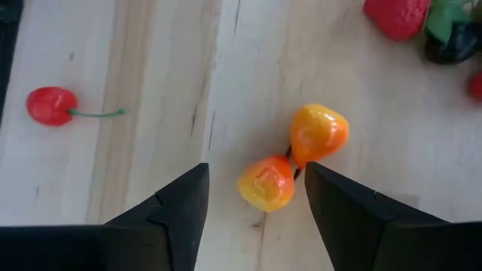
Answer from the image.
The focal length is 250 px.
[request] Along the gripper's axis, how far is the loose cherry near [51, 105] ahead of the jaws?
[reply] About 4.7 centimetres
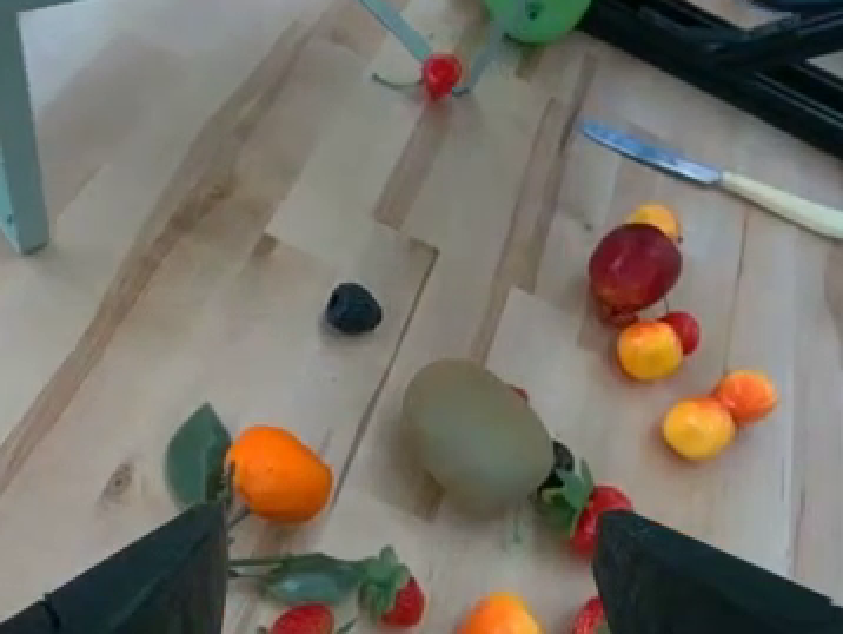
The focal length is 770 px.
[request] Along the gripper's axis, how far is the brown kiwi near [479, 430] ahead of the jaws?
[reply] About 20.1 centimetres
